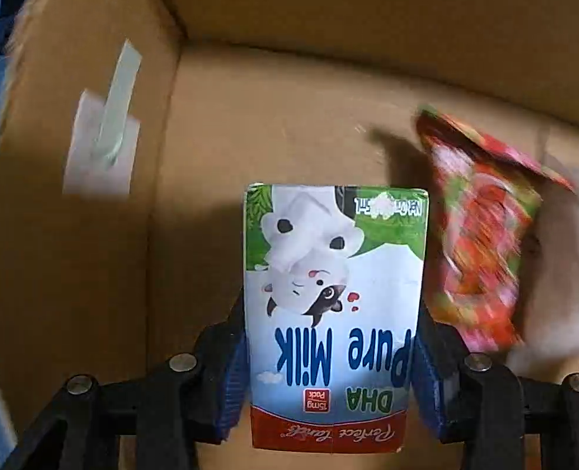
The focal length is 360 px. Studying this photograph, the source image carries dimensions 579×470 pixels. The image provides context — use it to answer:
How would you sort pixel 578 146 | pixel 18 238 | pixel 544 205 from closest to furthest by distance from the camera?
pixel 18 238 → pixel 544 205 → pixel 578 146

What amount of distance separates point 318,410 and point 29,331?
0.294 feet

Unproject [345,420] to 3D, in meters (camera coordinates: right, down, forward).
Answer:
(0.015, 0.056, 0.098)

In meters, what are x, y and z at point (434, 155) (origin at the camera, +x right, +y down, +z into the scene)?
(0.065, -0.035, 0.150)

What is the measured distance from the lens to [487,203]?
15.1 cm

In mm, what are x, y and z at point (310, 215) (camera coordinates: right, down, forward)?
(5, -5, 93)

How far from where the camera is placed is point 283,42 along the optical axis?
16.4 centimetres

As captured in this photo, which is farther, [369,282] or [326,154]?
[326,154]

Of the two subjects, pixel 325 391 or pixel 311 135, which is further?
pixel 311 135

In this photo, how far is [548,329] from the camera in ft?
0.478

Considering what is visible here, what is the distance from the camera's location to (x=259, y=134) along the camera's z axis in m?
0.181

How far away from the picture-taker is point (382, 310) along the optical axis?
0.094 metres

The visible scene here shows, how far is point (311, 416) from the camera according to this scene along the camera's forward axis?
9.9 centimetres

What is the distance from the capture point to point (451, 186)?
14.8 centimetres

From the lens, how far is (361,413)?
9.7 cm

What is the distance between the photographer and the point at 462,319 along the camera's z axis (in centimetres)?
15.6

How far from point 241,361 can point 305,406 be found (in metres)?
0.024

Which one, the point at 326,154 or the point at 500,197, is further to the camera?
the point at 326,154

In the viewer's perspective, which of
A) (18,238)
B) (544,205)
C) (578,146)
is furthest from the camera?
(578,146)

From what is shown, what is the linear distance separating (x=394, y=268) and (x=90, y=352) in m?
0.120

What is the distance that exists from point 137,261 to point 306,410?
0.114 meters

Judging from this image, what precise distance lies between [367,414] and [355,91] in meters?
0.154

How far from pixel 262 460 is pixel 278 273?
16.6 centimetres
